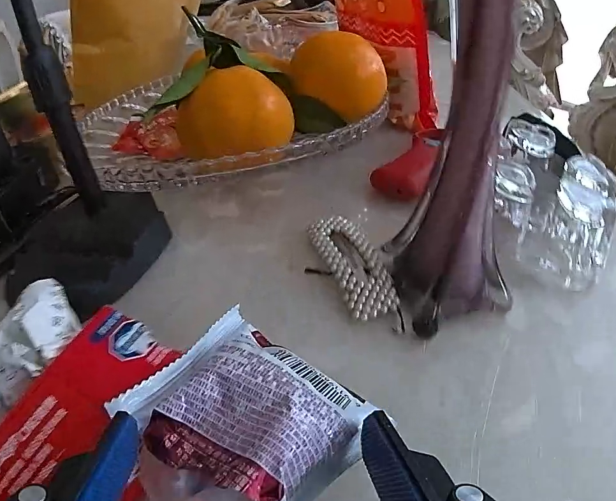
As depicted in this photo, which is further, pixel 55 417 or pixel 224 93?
pixel 224 93

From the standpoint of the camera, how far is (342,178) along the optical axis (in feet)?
0.938

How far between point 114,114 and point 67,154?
0.191 metres

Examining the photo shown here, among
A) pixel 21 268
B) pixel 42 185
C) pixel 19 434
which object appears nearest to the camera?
pixel 19 434

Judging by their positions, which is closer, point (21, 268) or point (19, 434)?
point (19, 434)

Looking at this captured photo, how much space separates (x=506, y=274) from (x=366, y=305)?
90 mm

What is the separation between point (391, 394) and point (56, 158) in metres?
0.344

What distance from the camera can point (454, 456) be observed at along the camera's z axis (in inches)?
5.14

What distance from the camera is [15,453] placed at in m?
0.094

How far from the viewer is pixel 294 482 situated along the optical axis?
0.094 m

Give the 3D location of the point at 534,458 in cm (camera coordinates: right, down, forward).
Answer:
(9.8, 7.9, 12.5)

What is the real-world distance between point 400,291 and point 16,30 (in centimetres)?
348.5

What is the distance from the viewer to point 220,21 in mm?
475

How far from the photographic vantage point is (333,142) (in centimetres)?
26.8

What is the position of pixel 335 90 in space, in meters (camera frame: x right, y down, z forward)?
(0.022, -0.115, 0.265)

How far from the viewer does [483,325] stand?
18.0cm

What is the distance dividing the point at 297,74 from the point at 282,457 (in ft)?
0.817

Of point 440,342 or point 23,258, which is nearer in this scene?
point 440,342

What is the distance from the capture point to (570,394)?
0.480ft

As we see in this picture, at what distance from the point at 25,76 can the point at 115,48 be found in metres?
0.275

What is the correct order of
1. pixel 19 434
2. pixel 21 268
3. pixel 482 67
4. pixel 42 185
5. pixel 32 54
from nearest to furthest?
pixel 19 434 → pixel 482 67 → pixel 32 54 → pixel 21 268 → pixel 42 185

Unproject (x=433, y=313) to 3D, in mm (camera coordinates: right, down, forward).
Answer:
(60, 28, 178)

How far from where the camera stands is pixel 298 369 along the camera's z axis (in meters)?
0.117
